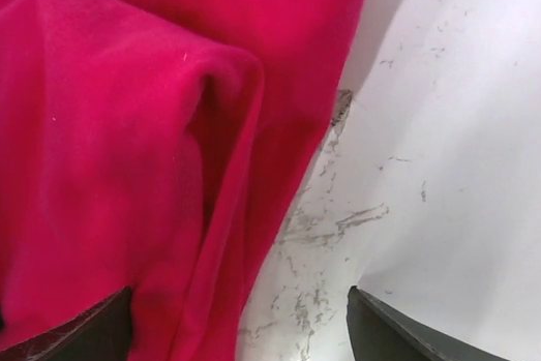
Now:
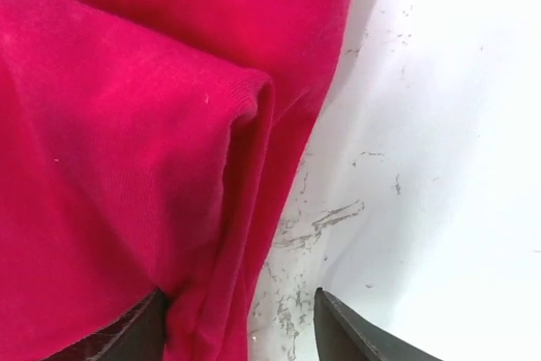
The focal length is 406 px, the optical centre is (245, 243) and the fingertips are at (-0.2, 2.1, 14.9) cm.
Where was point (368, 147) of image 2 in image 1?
[397, 153]
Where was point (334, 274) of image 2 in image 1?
[357, 275]
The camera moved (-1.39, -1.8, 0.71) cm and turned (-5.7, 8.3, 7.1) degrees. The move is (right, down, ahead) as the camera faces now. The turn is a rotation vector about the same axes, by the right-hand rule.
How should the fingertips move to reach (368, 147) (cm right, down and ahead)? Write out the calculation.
In image 1: (397, 153)
Lens distortion: small
Corrected for the turn = (397, 153) rotated by (5.7, -8.3, -7.1) degrees = (322, 100)
Parallax in y = 100 - 147 = -47 px
Pixels from centre = 100 - 243 = -143 px
Depth = (focal length * move down - pixels from centre * move ahead) / parallax = (406 * (-1.8) - (-143) * 0.71) / (-47) = (-730.8 - (-101.53)) / (-47) = -629.27 / (-47) = 13.4 cm
Right of the camera = (x - centre x) * depth / focal length = (368 - 245) * 13.4 / 406 = 4.1 cm
Down from the camera = (y - centre y) * depth / focal length = (147 - 243) * 13.4 / 406 = -3.2 cm
From the fingertips = (right, down, depth) - fingertips = (4.1, -3.2, 13.4) - (-0.2, 2.1, 14.9) = (4.3, -5.3, -1.5) cm
Between the fingers? no
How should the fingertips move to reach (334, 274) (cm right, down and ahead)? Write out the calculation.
In image 1: (357, 275)
Lens distortion: small
Corrected for the turn = (357, 275) rotated by (5.7, -8.3, -7.1) degrees = (296, 224)
Parallax in y = 224 - 274 = -50 px
Pixels from centre = 224 - 243 = -19 px
Depth = (focal length * move down - pixels from centre * move ahead) / parallax = (406 * (-1.8) - (-19) * 0.71) / (-50) = (-730.8 - (-13.49)) / (-50) = -717.31 / (-50) = 14.3 cm
Right of the camera = (x - centre x) * depth / focal length = (334 - 245) * 14.3 / 406 = 3.1 cm
Down from the camera = (y - centre y) * depth / focal length = (274 - 243) * 14.3 / 406 = 1.1 cm
From the fingertips = (right, down, depth) - fingertips = (3.1, 1.1, 14.3) - (-0.2, 2.1, 14.9) = (3.3, -1.0, -0.6) cm
Between the fingers? maybe
